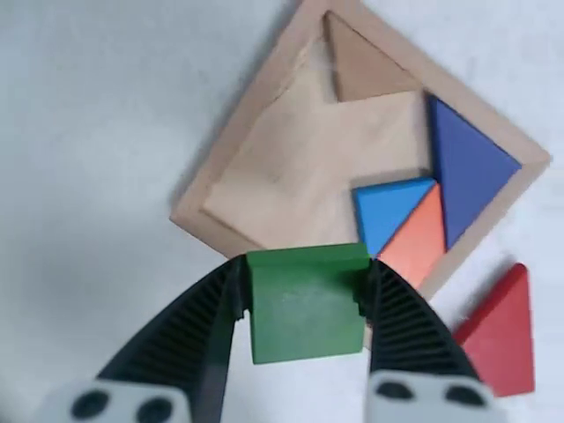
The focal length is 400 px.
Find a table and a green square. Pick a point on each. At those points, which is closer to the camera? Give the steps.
Table: pixel (89, 132), depth ~ 17.5 cm
Green square: pixel (307, 309), depth ~ 12.8 cm
Compare the depths: 12.8 < 17.5
Answer: green square
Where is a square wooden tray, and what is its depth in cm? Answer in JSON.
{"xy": [291, 159], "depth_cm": 17.5}
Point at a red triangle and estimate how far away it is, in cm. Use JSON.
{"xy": [502, 335], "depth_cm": 19.1}
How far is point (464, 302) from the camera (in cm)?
19.6
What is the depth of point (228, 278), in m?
0.12
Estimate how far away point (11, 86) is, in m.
0.17
